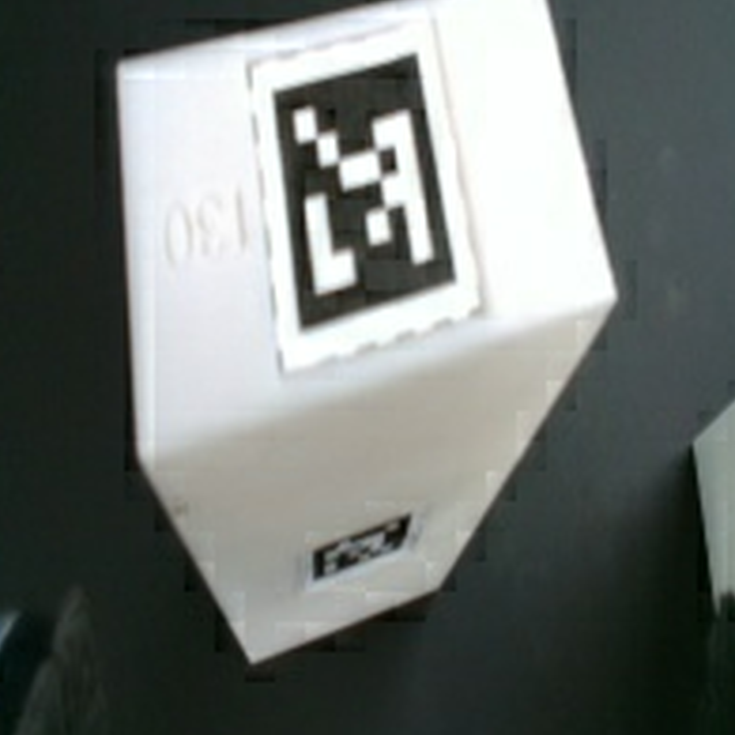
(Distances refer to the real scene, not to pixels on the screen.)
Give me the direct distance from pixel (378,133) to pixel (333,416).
2.2 centimetres
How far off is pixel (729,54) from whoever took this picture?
23.7 centimetres
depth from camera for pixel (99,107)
21.3 centimetres
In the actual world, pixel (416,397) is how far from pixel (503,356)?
1.2 centimetres
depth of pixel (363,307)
7.3 centimetres
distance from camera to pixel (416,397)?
7.8 centimetres
